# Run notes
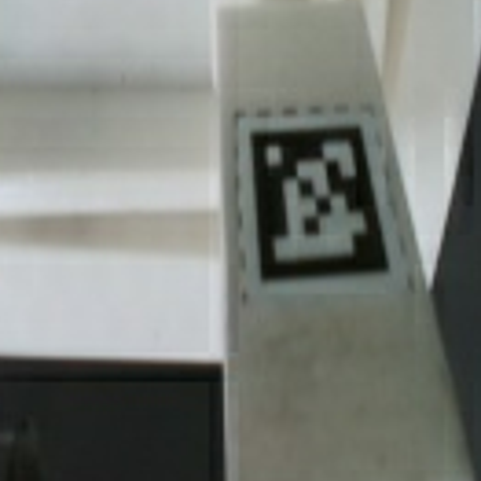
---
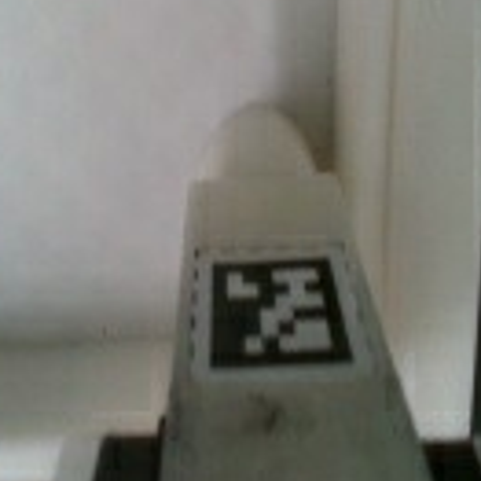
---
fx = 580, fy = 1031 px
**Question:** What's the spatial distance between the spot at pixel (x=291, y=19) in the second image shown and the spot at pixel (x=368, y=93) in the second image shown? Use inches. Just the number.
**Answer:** 1.1

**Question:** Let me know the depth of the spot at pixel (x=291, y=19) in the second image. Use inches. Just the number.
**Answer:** 5.5

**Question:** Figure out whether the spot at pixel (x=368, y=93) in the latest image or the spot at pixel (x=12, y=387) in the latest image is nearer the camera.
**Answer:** spot at pixel (x=368, y=93) in the latest image

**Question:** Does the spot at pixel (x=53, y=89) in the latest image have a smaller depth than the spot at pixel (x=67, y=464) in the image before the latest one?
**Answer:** yes

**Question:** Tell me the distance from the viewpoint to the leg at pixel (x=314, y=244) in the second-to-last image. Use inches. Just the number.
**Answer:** 3.5

